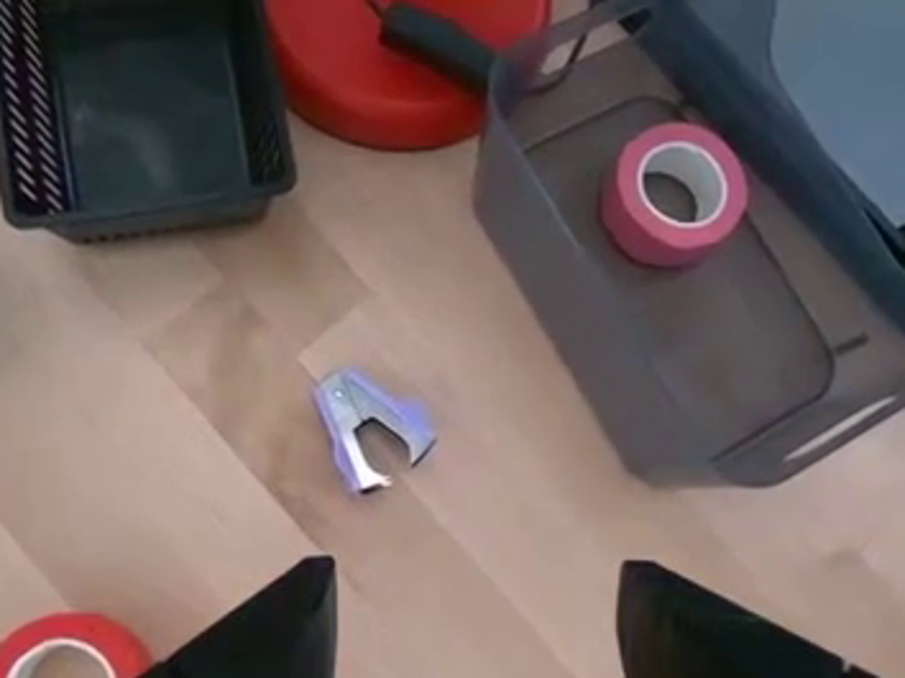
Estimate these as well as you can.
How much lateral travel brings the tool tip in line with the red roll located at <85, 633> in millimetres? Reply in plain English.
Measured sideways from the fingers, the position of the red roll located at <85, 633> is 138 millimetres left.
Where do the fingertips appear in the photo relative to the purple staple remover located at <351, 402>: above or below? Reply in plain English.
The fingertips appear below the purple staple remover located at <351, 402> in the photo.
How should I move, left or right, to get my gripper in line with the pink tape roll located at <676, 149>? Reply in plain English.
The pink tape roll located at <676, 149> is positioned to the gripper's right.
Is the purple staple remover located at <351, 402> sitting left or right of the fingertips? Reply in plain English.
To line up with the purple staple remover located at <351, 402>, the gripper must shift left.
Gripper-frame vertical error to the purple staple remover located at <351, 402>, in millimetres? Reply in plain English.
The gripper's vertical error to the purple staple remover located at <351, 402>, expressed in its own frame, is 50 millimetres down.
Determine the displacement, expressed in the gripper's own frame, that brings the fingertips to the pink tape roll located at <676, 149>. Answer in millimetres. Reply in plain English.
The fingertips will meet the pink tape roll located at <676, 149> after a gripper-frame move of 112 millimetres right, 53 millimetres up and 313 millimetres forward.
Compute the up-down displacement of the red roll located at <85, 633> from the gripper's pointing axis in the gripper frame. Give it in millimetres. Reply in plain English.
In the gripper's frame, the red roll located at <85, 633>'s up/down displacement from the approach line is 124 millimetres down.
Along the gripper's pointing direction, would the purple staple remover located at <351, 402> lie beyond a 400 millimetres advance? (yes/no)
no
